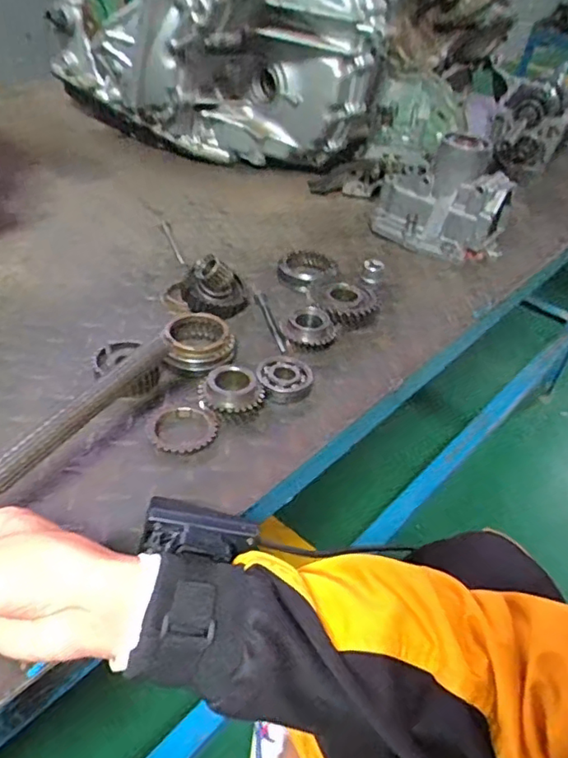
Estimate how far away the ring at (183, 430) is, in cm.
48.0
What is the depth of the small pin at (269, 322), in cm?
61.6
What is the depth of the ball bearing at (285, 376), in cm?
54.1
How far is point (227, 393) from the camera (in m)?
0.49
